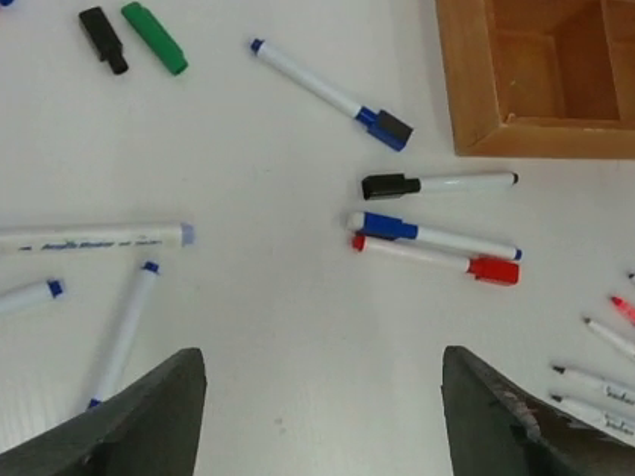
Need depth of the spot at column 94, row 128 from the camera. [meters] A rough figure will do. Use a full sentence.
Seen from the camera, the spot at column 94, row 128 lies at a depth of 0.31 m.

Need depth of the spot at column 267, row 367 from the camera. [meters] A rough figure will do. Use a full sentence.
Seen from the camera, the spot at column 267, row 367 lies at a depth of 0.31 m.

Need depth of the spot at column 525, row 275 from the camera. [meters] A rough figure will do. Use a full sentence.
Seen from the camera, the spot at column 525, row 275 lies at a depth of 0.37 m.

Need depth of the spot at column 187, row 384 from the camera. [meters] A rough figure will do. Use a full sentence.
Seen from the camera, the spot at column 187, row 384 lies at a depth of 0.13 m.

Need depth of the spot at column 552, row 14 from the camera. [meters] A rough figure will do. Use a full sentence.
Seen from the camera, the spot at column 552, row 14 lies at a depth of 0.38 m.

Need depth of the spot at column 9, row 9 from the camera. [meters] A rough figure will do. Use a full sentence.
Seen from the camera, the spot at column 9, row 9 lies at a depth of 0.31 m.

